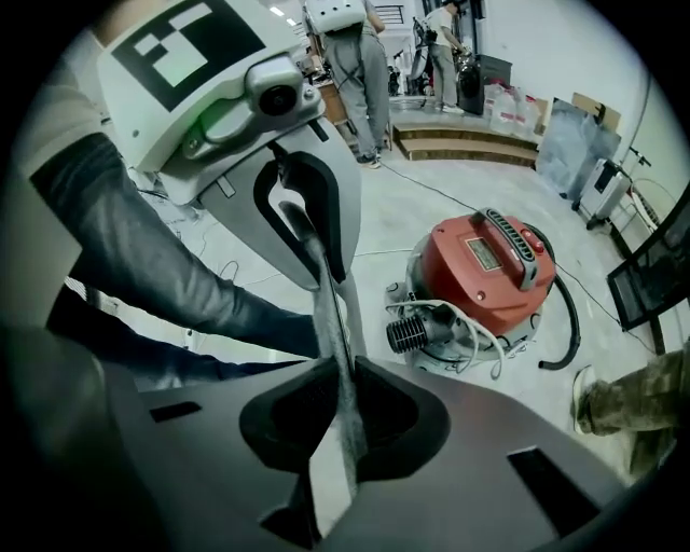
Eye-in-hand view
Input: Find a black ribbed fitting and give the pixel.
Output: column 408, row 334
